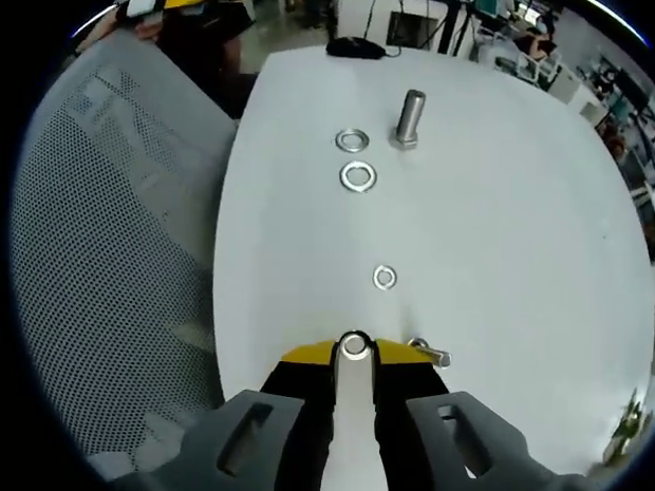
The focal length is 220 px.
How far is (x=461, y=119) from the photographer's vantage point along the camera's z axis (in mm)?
235

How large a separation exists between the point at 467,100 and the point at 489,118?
0.158 feet

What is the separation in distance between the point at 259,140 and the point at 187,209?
0.373ft

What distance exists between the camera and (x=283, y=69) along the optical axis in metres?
0.30

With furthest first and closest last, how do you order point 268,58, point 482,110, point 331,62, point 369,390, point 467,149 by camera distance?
1. point 268,58
2. point 331,62
3. point 482,110
4. point 467,149
5. point 369,390

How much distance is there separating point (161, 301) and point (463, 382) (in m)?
0.27

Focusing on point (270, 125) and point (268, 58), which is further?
point (268, 58)

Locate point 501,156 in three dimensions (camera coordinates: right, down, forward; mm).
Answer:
(227, -118, 211)

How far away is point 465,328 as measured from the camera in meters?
0.15

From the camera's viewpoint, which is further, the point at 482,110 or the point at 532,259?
the point at 482,110

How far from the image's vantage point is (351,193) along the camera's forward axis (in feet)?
0.66

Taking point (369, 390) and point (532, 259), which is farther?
point (532, 259)

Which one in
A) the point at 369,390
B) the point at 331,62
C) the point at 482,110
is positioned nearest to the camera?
the point at 369,390

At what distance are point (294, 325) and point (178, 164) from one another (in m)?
0.19

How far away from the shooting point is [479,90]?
0.882ft

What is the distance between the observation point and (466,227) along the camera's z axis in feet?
0.60

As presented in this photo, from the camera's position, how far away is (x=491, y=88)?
27.7cm

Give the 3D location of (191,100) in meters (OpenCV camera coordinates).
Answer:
(-0.162, -0.165, 0.182)

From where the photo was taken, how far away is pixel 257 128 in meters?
0.24

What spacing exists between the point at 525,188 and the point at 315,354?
0.30 m

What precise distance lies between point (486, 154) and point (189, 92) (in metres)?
0.37

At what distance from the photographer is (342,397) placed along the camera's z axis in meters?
0.14

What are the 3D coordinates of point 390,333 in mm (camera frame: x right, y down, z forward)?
(47, 68, 158)
